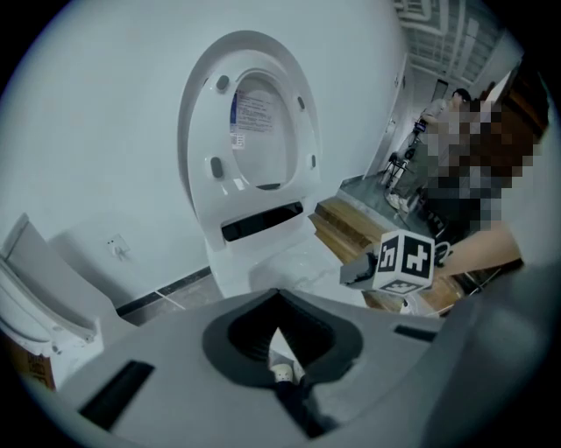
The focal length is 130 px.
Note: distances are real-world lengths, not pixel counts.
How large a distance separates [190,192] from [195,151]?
75 mm

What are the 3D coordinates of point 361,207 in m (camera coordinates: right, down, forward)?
(0.817, -0.163, 1.184)

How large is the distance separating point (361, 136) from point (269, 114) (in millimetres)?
1137

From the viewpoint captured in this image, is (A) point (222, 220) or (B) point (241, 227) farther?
(B) point (241, 227)

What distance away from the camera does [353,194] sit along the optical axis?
4.193ft

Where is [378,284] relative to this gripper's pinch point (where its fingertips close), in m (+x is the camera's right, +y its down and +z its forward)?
(0.140, 0.038, 0.051)

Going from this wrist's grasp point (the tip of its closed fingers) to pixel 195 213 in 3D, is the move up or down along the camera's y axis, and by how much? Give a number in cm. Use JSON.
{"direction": "up", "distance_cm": 7.6}

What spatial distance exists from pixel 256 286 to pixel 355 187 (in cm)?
157.5

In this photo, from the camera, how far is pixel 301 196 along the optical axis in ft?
1.395

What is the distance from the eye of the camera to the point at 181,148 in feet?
0.570

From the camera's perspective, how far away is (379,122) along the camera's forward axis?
1061 millimetres

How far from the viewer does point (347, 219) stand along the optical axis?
1059mm

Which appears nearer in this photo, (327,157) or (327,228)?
(327,157)

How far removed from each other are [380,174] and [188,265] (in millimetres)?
3977

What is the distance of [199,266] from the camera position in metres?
0.615

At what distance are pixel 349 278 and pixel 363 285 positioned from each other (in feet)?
0.119

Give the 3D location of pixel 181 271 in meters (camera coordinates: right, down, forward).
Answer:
(-0.484, 0.235, 0.547)

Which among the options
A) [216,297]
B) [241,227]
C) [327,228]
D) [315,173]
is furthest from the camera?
[327,228]

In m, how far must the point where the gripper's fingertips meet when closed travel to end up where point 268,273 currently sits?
0.435

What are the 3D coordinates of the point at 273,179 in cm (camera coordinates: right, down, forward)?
(-2.0, -14.6, 42.0)

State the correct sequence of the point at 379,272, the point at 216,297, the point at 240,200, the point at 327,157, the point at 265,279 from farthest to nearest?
the point at 327,157
the point at 216,297
the point at 265,279
the point at 240,200
the point at 379,272

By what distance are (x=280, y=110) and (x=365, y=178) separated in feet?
7.120

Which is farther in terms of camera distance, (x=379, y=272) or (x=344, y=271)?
(x=344, y=271)

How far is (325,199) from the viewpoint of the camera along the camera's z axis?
1.233 metres

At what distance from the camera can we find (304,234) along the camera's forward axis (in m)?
0.500

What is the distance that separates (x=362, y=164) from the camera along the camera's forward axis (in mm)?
1405

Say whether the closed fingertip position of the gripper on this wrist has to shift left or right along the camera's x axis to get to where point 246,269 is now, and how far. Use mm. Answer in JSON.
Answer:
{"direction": "left", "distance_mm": 98}
